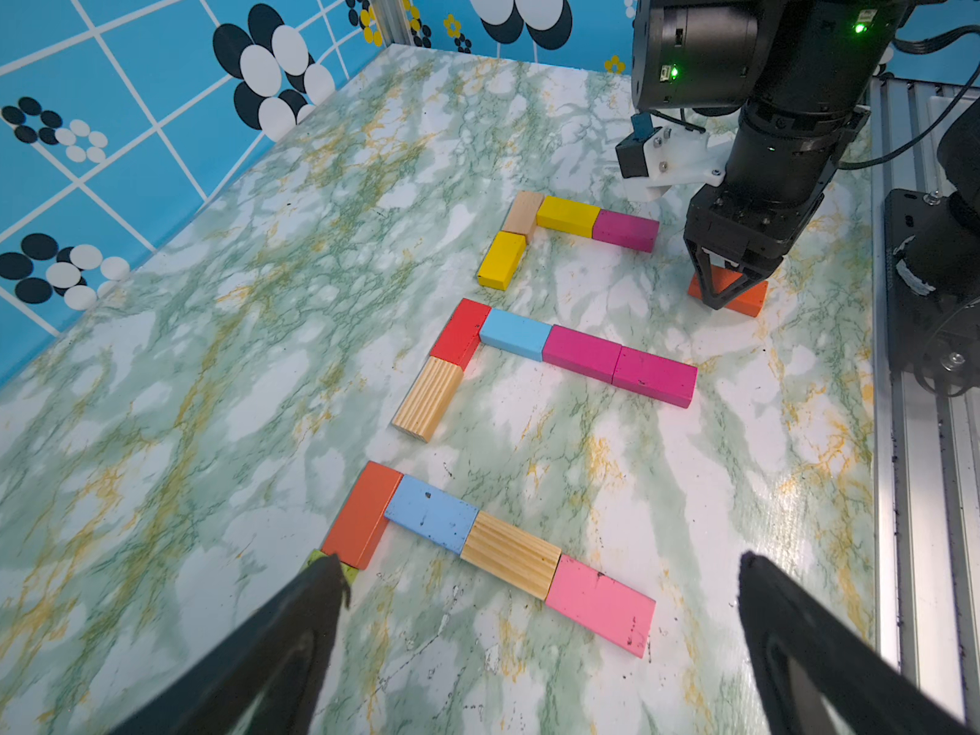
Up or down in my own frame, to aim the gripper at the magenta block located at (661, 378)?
down
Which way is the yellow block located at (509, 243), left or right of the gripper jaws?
left
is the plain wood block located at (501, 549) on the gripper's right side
no
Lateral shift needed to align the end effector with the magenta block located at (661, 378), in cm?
right 10.0 cm
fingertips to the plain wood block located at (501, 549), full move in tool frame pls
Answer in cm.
left 1.9 cm / down 14.2 cm / forward 11.8 cm
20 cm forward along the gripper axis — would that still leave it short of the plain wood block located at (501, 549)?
no
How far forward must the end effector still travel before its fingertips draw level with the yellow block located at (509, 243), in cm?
34.1 cm
